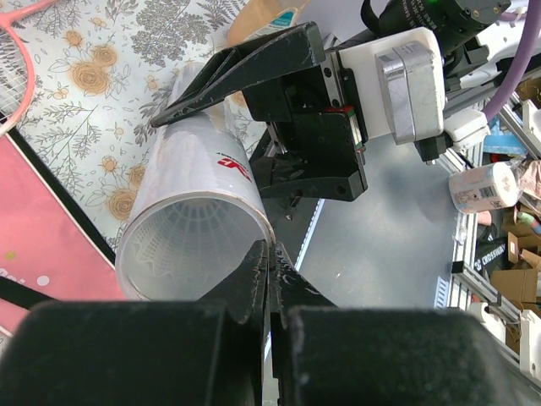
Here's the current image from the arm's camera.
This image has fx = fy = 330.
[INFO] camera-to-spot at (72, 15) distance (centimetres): 42.5
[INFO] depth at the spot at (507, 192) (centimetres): 74.1
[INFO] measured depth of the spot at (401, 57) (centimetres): 15.3
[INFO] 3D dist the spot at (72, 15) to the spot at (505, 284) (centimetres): 294.3
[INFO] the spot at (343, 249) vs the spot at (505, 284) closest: spot at (343, 249)
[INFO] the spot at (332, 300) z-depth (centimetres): 53.7
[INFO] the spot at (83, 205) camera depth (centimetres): 37.8
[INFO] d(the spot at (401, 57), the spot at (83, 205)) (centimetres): 36.5
